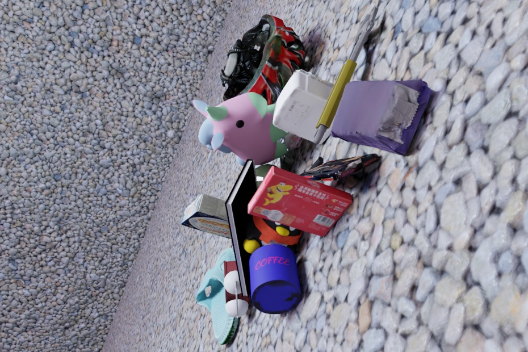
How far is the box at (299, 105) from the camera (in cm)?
94.4
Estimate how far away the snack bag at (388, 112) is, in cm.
74.1
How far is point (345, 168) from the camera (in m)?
0.783
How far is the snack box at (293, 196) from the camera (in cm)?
78.1
